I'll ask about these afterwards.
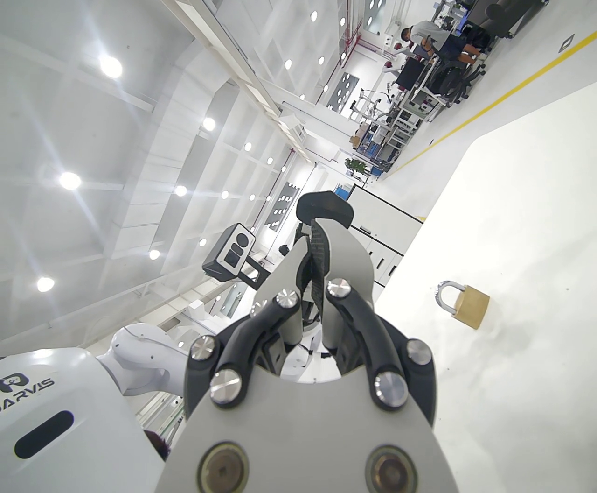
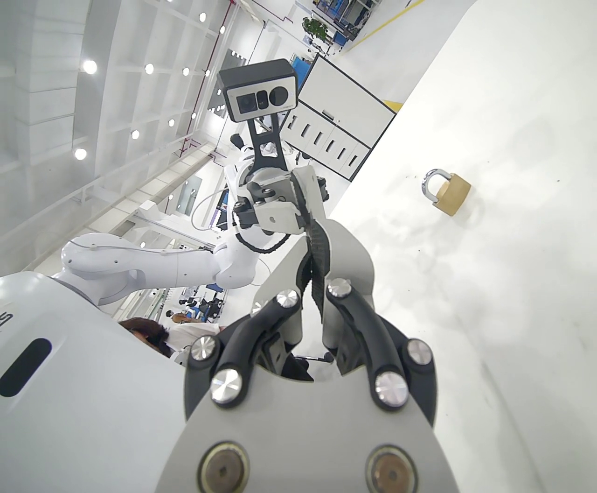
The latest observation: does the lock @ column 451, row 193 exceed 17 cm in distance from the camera yes
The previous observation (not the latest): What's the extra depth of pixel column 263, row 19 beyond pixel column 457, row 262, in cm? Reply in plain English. Pixel column 263, row 19 is 323.2 cm farther back.
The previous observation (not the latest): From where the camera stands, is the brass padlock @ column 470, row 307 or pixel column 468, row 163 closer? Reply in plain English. It looks like the brass padlock @ column 470, row 307 is nearer.
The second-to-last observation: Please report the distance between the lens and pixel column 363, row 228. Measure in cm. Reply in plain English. 209.1 cm.
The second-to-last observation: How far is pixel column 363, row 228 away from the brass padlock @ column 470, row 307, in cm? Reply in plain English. Looks like 188.2 cm.
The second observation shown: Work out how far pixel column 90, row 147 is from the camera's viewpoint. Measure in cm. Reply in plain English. Around 353.7 cm.
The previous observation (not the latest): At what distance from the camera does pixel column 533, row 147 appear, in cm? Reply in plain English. The camera is 30.9 cm from pixel column 533, row 147.
